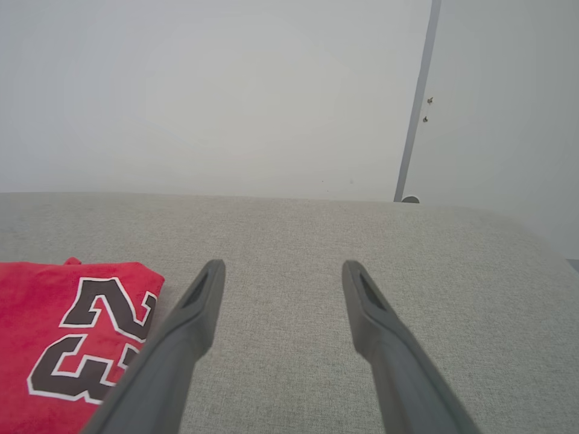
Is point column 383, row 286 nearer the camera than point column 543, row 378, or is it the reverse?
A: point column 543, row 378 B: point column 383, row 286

A

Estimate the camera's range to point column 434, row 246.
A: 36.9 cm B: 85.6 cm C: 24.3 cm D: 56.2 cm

A

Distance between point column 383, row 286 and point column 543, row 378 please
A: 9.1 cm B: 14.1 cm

B

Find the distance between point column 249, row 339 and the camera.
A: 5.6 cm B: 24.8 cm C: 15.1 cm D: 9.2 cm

B

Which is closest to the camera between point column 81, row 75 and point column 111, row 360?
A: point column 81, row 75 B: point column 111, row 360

B

